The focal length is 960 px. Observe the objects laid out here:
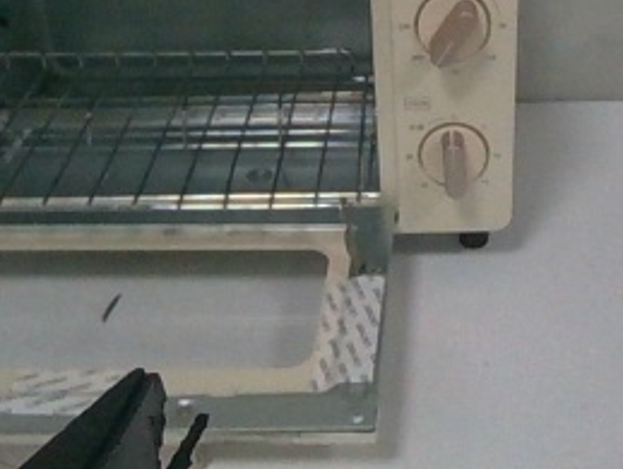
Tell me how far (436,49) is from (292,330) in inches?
6.44

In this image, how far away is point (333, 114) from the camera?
0.62 metres

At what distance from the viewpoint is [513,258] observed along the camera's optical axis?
0.55 meters

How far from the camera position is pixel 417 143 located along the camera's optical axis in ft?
1.56

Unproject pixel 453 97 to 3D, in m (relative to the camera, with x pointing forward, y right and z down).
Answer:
(0.465, 0.070, -0.068)

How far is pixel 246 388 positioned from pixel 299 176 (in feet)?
0.58

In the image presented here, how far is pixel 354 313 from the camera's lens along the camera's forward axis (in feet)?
1.45

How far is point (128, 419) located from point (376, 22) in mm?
375

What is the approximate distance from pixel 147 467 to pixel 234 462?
13.84 inches

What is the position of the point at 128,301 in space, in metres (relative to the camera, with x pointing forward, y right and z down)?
(0.534, -0.096, 0.035)

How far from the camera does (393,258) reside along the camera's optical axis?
55.7 cm

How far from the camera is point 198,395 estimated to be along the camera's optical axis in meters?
0.43

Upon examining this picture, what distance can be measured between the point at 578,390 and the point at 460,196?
11.3 centimetres

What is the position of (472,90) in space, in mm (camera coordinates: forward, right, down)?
(462, 79, -71)

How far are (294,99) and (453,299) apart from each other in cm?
19.3

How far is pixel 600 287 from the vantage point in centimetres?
52.3

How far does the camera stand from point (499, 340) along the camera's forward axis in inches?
19.41

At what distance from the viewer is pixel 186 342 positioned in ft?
1.65
